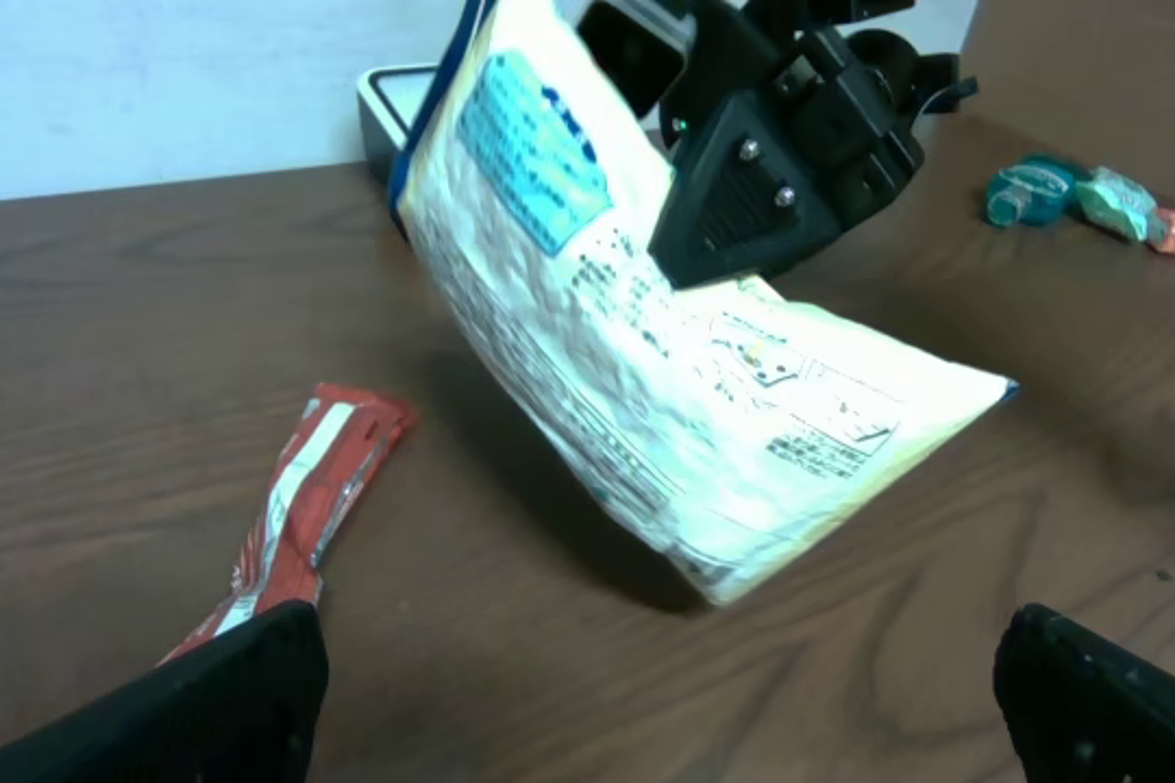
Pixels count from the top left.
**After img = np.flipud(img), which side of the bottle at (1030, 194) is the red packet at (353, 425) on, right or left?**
Left

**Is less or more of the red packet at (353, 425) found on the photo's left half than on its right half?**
More

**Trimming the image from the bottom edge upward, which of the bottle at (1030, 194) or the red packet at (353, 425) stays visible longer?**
The bottle

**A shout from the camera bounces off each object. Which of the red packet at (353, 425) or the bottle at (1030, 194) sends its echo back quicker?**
The red packet

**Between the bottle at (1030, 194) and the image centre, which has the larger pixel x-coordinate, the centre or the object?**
The object

